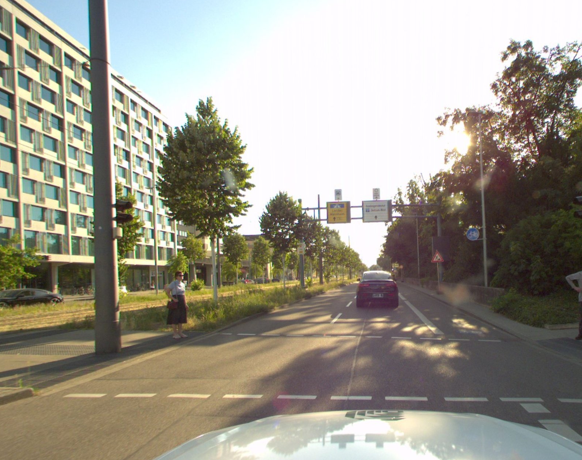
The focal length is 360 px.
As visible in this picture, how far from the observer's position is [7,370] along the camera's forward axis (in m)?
6.89

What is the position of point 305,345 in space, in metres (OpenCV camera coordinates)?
(0.36, 2.55, 7.92)

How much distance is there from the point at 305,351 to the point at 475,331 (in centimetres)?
493

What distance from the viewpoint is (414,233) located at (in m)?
43.8

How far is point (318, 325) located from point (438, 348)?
15.6 ft

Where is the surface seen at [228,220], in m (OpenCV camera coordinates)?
(-2.24, -0.30, 14.97)

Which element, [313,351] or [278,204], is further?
[278,204]

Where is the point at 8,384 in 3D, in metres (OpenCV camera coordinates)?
(-4.03, 2.29, 6.07)

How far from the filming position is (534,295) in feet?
36.6

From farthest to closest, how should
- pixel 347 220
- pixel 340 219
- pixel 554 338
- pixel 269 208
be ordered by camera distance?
pixel 347 220 > pixel 340 219 > pixel 269 208 > pixel 554 338

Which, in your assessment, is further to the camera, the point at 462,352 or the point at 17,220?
the point at 17,220

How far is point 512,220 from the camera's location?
15.6 metres

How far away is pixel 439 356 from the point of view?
20.3 feet

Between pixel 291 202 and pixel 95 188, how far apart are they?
15.7 m

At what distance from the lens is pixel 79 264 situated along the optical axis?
5490 cm

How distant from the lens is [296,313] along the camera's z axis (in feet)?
48.7

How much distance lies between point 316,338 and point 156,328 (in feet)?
18.1

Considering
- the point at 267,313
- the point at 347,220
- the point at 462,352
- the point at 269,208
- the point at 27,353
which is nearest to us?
the point at 462,352

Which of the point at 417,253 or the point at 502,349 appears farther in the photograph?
the point at 417,253

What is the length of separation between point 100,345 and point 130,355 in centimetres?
165

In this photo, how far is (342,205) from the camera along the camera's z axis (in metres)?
28.1

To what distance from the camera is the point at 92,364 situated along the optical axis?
704 cm

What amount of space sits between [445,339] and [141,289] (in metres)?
61.6
